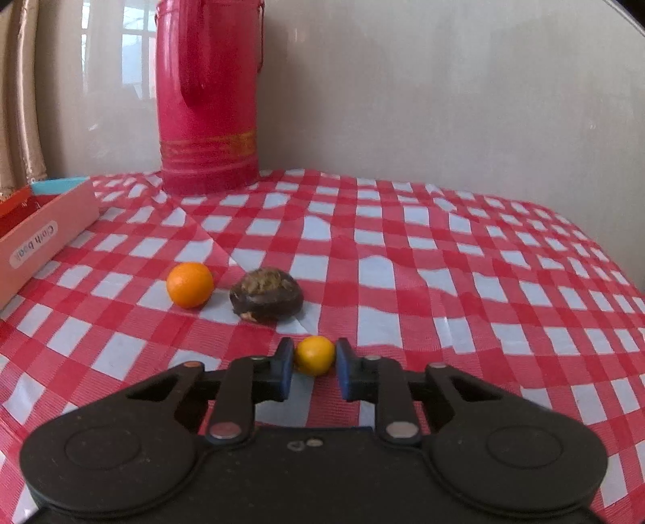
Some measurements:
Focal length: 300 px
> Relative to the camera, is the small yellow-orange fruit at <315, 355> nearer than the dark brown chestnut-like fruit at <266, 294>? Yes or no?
yes
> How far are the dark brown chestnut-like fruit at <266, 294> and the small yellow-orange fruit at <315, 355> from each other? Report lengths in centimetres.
5.5
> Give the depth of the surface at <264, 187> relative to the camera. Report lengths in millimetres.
390
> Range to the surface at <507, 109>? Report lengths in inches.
14.5
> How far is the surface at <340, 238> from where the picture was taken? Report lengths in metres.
0.285
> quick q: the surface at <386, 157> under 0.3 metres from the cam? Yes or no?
no
